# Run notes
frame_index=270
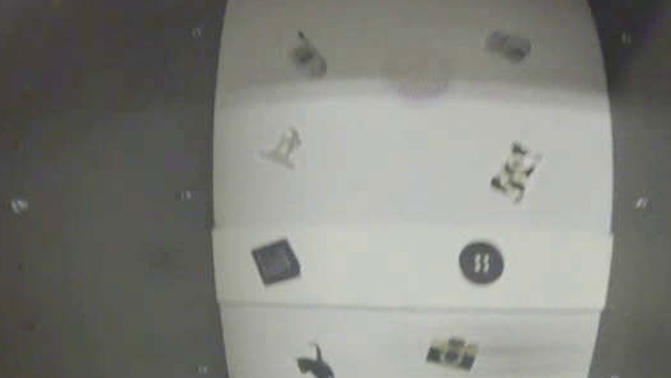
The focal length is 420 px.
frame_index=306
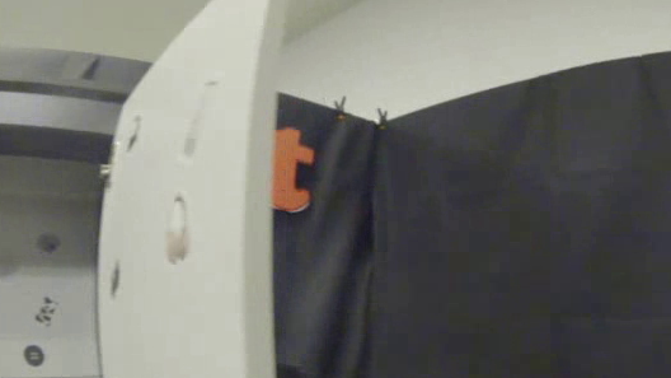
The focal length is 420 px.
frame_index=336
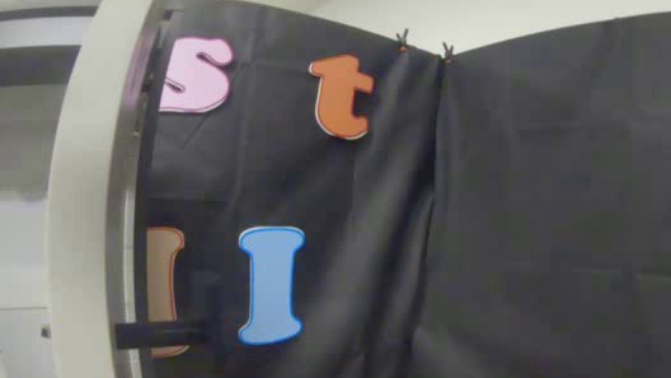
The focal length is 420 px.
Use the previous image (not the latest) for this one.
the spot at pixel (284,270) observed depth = 45 in
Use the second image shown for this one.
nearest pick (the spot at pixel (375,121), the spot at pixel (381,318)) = the spot at pixel (381,318)
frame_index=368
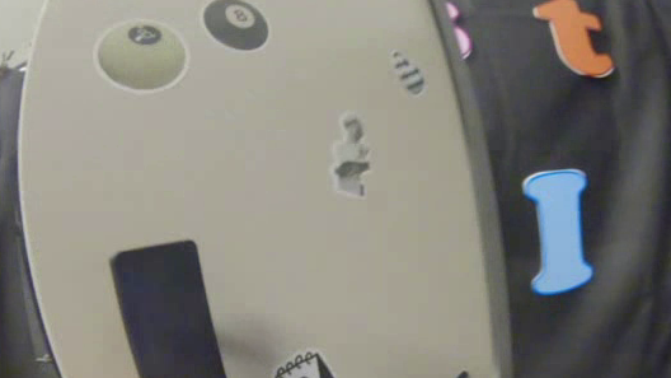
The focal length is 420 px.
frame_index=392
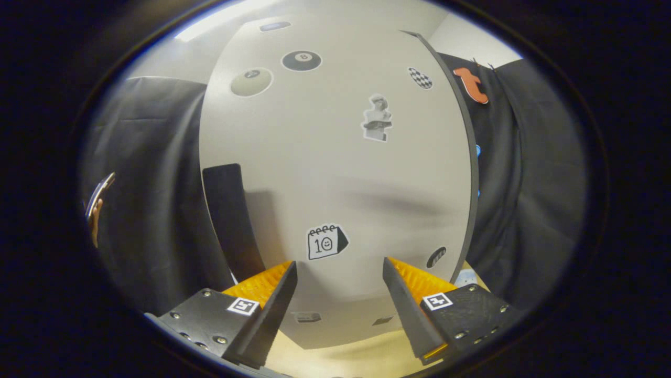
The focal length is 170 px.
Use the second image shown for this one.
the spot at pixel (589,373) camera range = 27 in
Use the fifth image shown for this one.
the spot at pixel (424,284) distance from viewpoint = 4 in
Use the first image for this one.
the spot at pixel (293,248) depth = 13 in
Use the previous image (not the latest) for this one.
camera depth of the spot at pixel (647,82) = 34 in
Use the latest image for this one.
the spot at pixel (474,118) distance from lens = 23 in
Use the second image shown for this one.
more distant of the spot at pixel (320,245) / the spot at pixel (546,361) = the spot at pixel (320,245)
